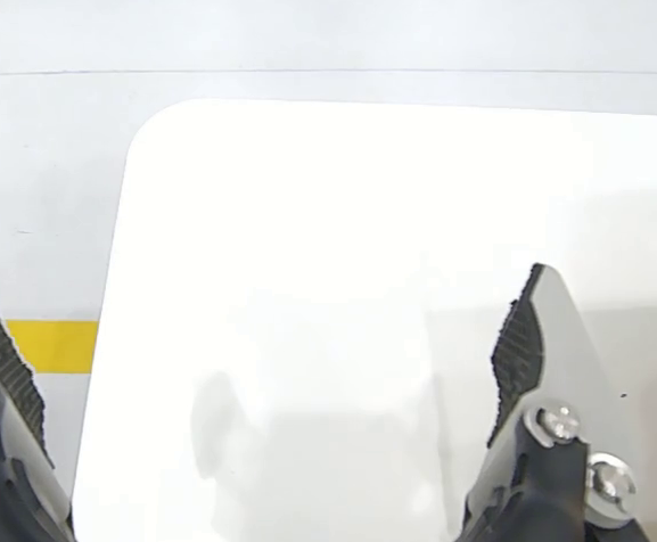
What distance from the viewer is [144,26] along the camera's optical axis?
1.242 m

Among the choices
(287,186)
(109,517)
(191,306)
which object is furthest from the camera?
(287,186)

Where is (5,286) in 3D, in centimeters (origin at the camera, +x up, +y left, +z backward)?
(-3.2, 61.1, -96.4)

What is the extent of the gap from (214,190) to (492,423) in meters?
0.205

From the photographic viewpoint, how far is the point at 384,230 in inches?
13.32

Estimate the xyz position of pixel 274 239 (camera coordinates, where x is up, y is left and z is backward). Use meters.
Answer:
(0.019, 0.032, -0.327)

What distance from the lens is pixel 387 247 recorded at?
1.095ft

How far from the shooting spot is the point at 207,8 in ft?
4.208

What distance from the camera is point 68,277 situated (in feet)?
3.237

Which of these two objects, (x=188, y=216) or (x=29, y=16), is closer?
(x=188, y=216)

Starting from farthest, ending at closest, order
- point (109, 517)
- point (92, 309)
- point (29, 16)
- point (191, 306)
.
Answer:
point (29, 16)
point (92, 309)
point (191, 306)
point (109, 517)

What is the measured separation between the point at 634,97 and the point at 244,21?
92.1 centimetres

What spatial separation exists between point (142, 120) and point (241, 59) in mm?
276

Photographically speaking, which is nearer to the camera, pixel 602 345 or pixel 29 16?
pixel 602 345

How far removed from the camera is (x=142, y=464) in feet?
0.888

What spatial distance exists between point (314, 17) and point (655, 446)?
1.237 metres

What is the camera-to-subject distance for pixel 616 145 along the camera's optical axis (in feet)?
1.256

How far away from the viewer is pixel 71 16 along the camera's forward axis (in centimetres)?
123.4

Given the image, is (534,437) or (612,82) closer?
(534,437)

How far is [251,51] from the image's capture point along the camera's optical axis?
1244 millimetres

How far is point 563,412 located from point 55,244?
3.551 ft

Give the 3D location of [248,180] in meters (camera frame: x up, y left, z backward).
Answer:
(0.057, 0.050, -0.340)

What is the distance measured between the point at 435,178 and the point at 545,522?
11.68 inches
